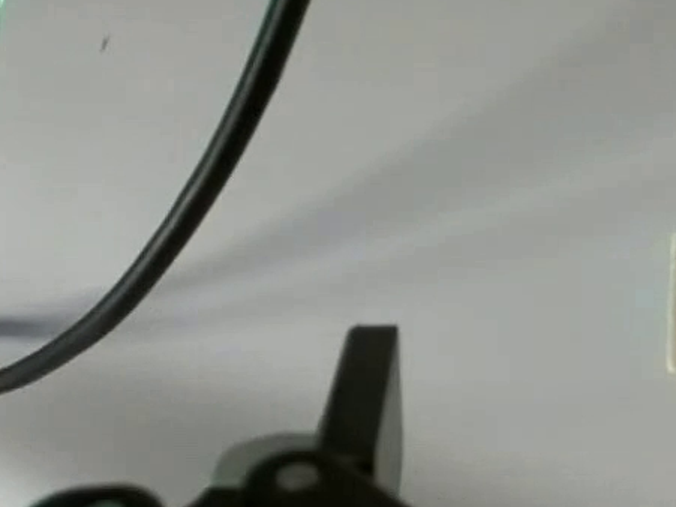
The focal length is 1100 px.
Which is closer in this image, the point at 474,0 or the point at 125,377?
the point at 474,0

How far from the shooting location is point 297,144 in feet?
0.88

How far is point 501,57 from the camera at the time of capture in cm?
24.3

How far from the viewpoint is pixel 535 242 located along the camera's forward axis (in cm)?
25.2

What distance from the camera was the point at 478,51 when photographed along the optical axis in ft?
0.80

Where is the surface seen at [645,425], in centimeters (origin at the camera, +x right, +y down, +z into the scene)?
(7.3, 4.1, 25.4)

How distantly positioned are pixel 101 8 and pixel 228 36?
3.4 centimetres

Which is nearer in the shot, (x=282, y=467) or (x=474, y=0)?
(x=282, y=467)

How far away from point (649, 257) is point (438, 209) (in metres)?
0.05

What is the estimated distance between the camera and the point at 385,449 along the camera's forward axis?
0.13 metres

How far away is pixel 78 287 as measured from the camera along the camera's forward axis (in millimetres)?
304

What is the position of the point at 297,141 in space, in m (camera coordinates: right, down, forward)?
(-0.009, -0.027, 0.268)

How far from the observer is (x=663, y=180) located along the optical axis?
23.6 centimetres

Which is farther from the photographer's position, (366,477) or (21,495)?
(21,495)

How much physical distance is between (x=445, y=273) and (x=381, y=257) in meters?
0.02

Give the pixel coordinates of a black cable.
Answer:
(276, 29)

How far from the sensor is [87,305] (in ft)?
1.00

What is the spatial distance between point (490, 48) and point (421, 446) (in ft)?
0.33
